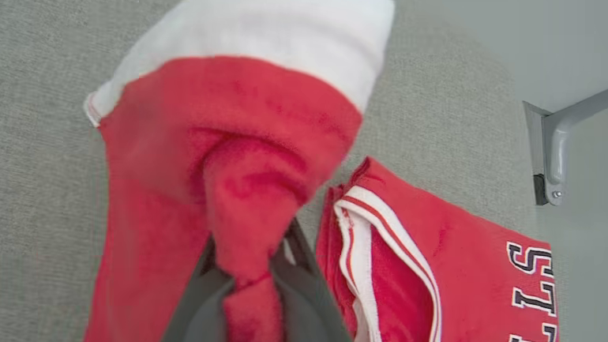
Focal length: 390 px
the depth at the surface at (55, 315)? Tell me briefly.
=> The depth at the surface at (55, 315) is 17.9 cm.
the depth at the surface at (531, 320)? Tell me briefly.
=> The depth at the surface at (531, 320) is 30.4 cm.
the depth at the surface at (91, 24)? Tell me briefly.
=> The depth at the surface at (91, 24) is 22.9 cm.
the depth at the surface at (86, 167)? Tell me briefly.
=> The depth at the surface at (86, 167) is 20.3 cm.
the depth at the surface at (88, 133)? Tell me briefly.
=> The depth at the surface at (88, 133) is 20.9 cm.
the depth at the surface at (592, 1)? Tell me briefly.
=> The depth at the surface at (592, 1) is 65.9 cm.
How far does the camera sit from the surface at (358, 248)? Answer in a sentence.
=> From the look of it, the surface at (358, 248) is 25.0 cm from the camera.
